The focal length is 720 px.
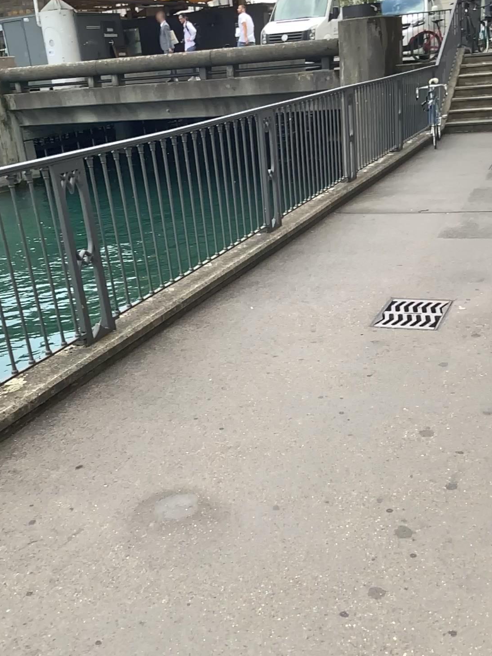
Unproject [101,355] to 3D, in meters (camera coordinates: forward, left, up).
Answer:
(4.12, 0.82, -0.16)

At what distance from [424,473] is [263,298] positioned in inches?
94.2

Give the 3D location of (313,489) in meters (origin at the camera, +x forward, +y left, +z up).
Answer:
(2.67, -0.25, -0.61)

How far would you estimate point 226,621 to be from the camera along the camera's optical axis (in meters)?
2.08

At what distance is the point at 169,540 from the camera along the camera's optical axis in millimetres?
2461

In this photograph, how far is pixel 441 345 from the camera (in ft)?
12.6

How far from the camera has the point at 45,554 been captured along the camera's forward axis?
2460 millimetres

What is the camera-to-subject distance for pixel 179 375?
3798 millimetres

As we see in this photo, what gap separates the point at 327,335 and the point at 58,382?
152cm

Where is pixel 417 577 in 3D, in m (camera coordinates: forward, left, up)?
(2.16, -0.53, -0.76)

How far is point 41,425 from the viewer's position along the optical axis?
3382 mm

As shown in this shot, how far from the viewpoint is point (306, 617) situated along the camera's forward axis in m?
2.05

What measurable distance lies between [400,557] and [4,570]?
1.31 metres

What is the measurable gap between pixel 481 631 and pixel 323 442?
116 centimetres

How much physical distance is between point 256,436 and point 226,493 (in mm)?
442

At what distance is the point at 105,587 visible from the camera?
227cm

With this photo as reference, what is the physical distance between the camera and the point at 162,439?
315 centimetres
